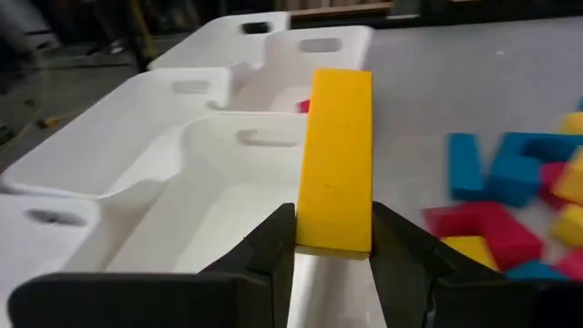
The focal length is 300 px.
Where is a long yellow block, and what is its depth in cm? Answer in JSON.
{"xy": [334, 201], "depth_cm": 9.7}
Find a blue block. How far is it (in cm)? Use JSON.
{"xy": [466, 181], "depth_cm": 24.4}
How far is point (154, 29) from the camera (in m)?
3.50
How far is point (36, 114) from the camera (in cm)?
274.9
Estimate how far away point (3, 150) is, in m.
2.33
